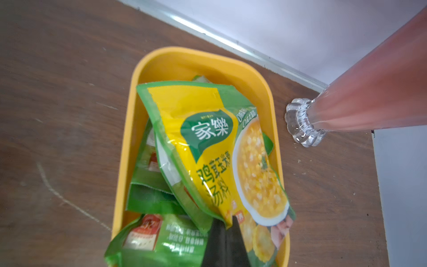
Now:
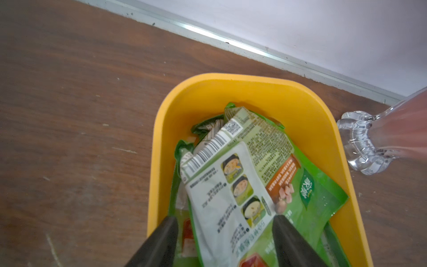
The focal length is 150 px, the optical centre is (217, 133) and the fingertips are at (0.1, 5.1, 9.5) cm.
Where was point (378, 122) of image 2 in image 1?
[312, 104]
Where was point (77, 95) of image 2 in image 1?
[67, 57]
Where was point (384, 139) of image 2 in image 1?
[314, 116]
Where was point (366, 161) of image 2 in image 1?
[304, 135]
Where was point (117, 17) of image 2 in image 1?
out of view
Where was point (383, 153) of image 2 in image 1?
[313, 127]
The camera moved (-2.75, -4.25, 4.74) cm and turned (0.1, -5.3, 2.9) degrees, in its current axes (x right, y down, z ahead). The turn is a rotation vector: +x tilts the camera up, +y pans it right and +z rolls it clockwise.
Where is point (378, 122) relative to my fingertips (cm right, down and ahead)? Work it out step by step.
Match in image 1: (312, 104)
Lens distortion: small
Corrected for the turn = (312, 104) rotated by (-0.1, 5.3, -2.9) degrees = (331, 97)
Parallax in x = 331 - 378 = -47 px
Pixels from centre = 331 - 217 = 114 px
Depth = (focal length × move right - pixels from centre × move ahead) / parallax = (150 × (-2.75) - 114 × 4.74) / (-47) = (-412.5 - 540.36) / (-47) = -952.86 / (-47) = 20.3 cm
Right of the camera = (x - centre x) × depth / focal length = (378 - 217) × 20.3 / 150 = 21.8 cm
Down from the camera = (y - centre y) × depth / focal length = (122 - 133) × 20.3 / 150 = -1.5 cm
Offset = (right, down, depth) - fingertips = (21.8, -1.5, 20.3) - (0.1, 5.1, 9.5) = (21.7, -6.6, 10.8) cm
Between the fingers? no
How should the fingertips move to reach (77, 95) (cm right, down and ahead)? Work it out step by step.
Match in image 1: (67, 57)
Lens distortion: small, but non-square pixels can throw off triangulation
Depth ≈ 16.3 cm
Right of the camera ≈ -15.4 cm
Down from the camera ≈ -3.9 cm
Offset = (right, down, depth) - fingertips = (-15.4, -3.9, 16.3) - (0.1, 5.1, 9.5) = (-15.5, -9.0, 6.8) cm
Between the fingers? no
